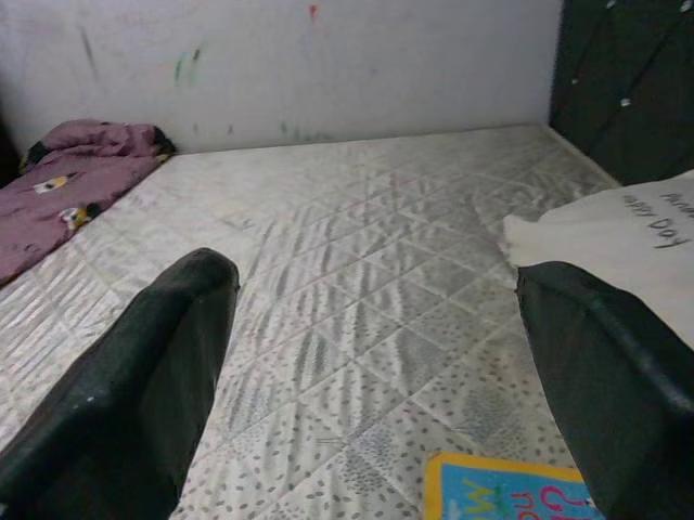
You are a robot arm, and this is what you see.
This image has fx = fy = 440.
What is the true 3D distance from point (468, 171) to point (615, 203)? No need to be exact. The actual distance between point (468, 171) and point (615, 203) is close to 21 in.
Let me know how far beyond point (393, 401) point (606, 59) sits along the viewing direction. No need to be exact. The range offset of point (606, 59) beyond point (393, 401) is 18 in.
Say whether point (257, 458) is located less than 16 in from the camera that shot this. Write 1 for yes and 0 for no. 0
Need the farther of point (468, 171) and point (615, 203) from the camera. Of point (468, 171) and point (615, 203), the more remote from the camera is point (468, 171).
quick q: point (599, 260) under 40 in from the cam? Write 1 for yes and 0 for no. 1
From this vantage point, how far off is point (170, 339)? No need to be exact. The depth of point (170, 339) is 3 in.
